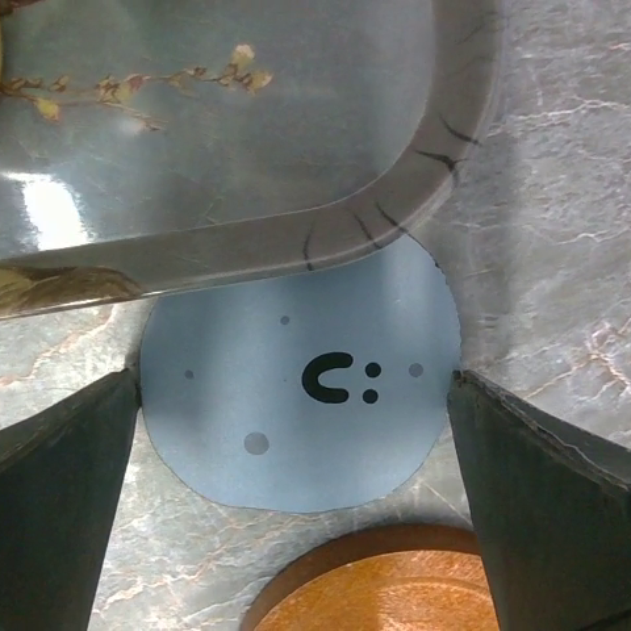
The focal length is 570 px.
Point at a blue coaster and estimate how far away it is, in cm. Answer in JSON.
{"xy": [299, 395], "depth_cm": 15.3}
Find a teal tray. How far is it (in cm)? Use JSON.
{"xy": [268, 250], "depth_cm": 13.0}
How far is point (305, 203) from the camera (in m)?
0.14
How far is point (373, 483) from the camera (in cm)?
16.0
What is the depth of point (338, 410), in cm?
15.4
